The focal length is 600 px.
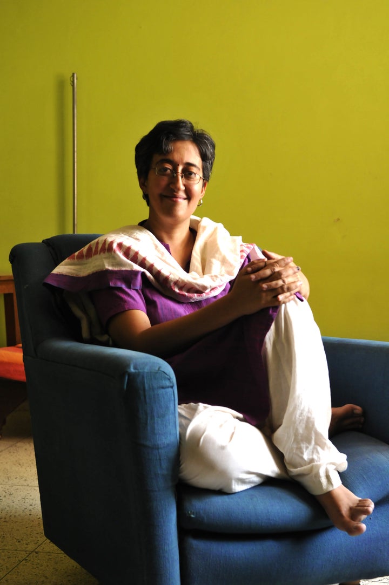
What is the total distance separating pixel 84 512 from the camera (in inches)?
51.8

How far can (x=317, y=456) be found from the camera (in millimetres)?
1195

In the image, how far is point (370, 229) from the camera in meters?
2.97

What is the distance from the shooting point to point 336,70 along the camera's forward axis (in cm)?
293

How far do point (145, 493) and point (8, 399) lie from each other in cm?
219

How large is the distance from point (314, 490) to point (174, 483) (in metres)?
0.28

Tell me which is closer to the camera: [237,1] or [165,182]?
[165,182]

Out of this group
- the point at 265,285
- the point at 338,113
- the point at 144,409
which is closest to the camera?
the point at 144,409

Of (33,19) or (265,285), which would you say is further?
(33,19)

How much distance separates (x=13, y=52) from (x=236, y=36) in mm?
1170

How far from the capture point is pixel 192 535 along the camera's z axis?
3.71 ft

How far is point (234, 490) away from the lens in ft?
3.76

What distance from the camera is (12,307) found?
10.2ft

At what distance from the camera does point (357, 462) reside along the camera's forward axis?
1280mm

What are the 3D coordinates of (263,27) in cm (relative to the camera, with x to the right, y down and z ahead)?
(34, -131, 296)

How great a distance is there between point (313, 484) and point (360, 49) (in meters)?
2.40

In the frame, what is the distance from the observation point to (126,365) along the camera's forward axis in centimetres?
108

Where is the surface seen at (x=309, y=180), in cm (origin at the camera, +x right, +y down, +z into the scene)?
(57, -56, 299)

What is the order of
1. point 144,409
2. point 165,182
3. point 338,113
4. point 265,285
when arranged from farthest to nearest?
point 338,113, point 165,182, point 265,285, point 144,409

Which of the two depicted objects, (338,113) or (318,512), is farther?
(338,113)

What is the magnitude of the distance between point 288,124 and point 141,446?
7.49ft

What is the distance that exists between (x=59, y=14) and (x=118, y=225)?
113 cm

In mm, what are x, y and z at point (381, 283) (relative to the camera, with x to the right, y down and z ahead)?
(928, -47, 2967)
